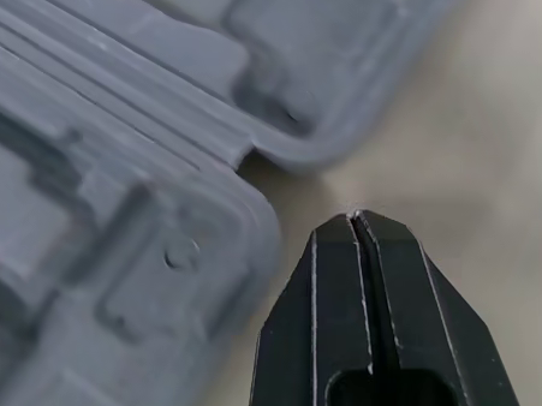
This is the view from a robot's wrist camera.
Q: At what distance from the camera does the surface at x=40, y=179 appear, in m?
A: Approximately 0.105 meters.
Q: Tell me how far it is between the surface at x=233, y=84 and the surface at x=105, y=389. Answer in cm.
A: Approximately 6.8 centimeters.
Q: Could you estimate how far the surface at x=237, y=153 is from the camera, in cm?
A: Approximately 10.0 centimeters.
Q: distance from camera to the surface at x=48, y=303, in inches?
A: Approximately 3.9 inches.
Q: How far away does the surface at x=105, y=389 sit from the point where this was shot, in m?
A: Approximately 0.093 meters.
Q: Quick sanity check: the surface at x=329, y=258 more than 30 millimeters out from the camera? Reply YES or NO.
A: YES.
